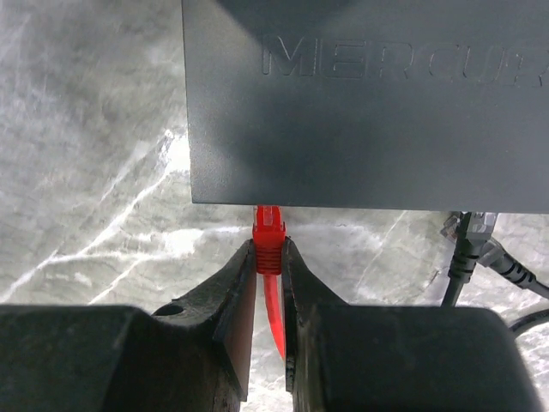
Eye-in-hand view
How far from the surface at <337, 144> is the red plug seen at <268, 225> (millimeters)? 45
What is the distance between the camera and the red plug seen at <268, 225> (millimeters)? 139
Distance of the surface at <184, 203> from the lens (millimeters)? 148
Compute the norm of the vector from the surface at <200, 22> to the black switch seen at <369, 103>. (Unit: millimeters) 59
